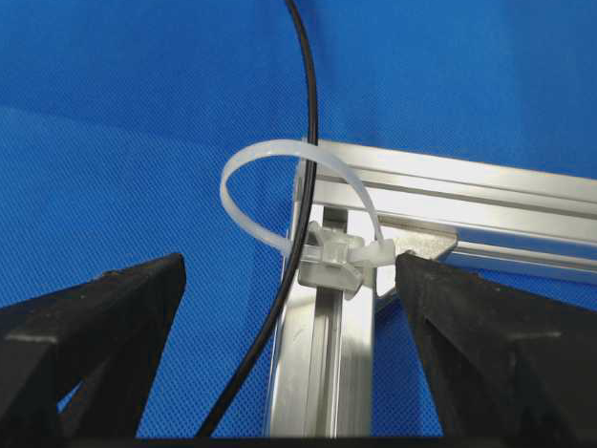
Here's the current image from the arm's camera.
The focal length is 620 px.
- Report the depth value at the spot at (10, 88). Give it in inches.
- About 9.9 in
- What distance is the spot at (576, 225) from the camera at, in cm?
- About 21.1 cm
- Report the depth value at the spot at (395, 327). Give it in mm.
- About 216 mm
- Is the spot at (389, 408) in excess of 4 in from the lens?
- Yes
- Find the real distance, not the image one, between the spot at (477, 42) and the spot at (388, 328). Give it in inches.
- About 6.1 in
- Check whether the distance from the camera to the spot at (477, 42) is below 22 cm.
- No
